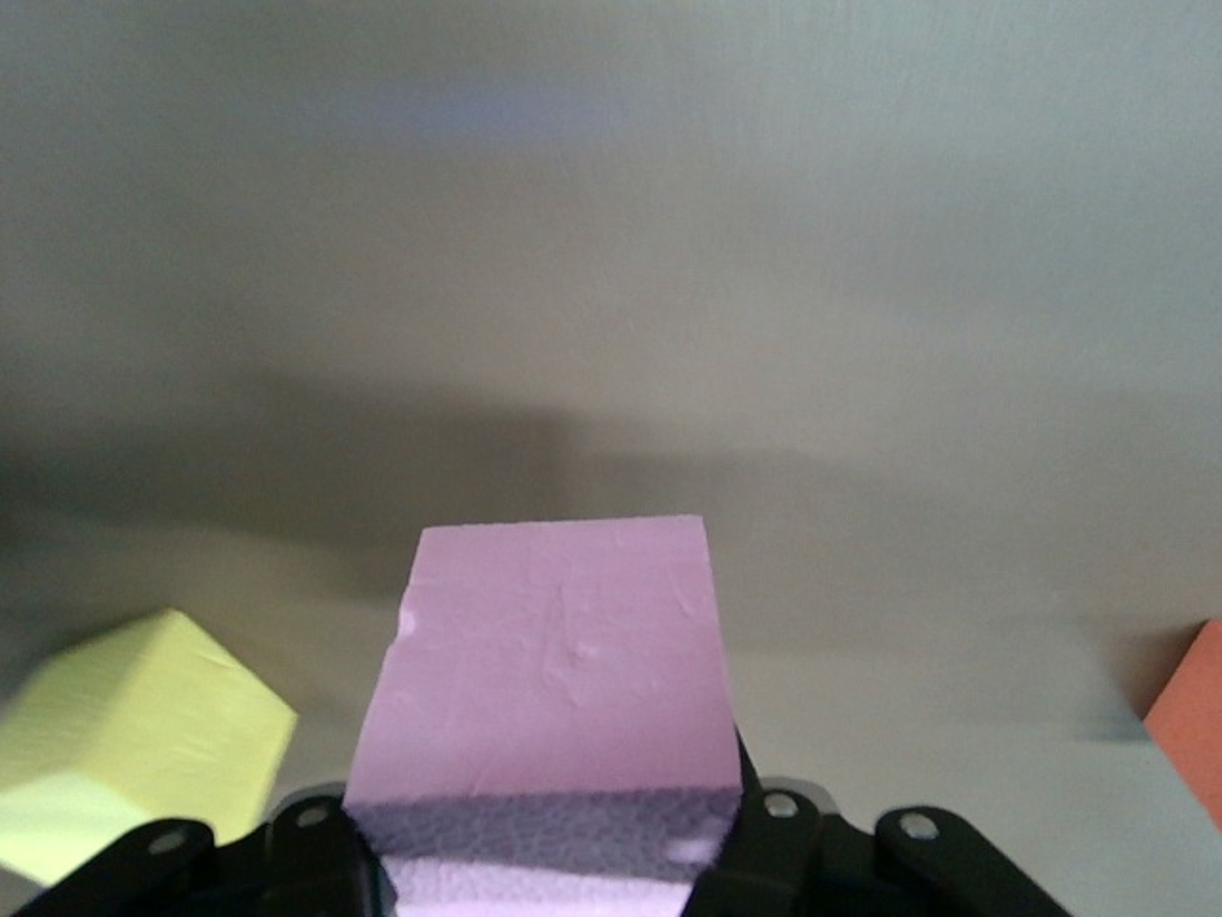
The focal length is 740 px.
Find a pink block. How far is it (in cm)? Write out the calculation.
Position in the image: (545, 763)
Edge pixels: (367, 716), (730, 716)
Apparent size = 730 - 367 = 363 px
True size ≈ 5.8 cm
Depth = focal length * true size / apparent size = 740 * 5.8 / 363 = 11.8 cm
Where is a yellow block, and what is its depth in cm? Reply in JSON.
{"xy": [142, 725], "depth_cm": 22.2}
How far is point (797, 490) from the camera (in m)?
0.221
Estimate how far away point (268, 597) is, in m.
0.244
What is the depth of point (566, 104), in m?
0.161
